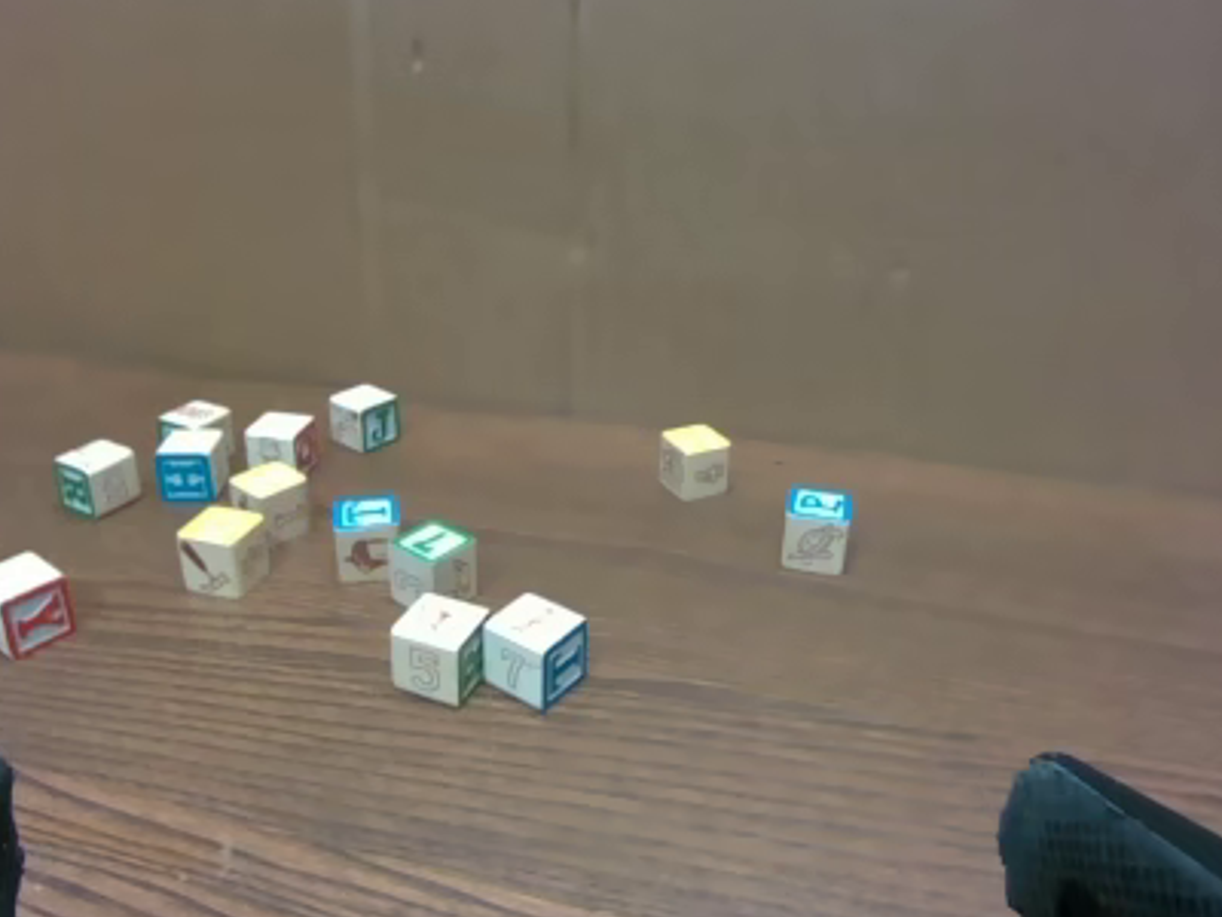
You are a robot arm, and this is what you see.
### If you nudge a selection box from the butterfly cube seen at (22, 594) to the white printed cube seen at (435, 634) on this image using arrow keys, do you press right or left?
right

### If the butterfly cube seen at (22, 594) were pushed toward the right edge of the photo, would it get horizontally farther from the white printed cube seen at (435, 634)?
no

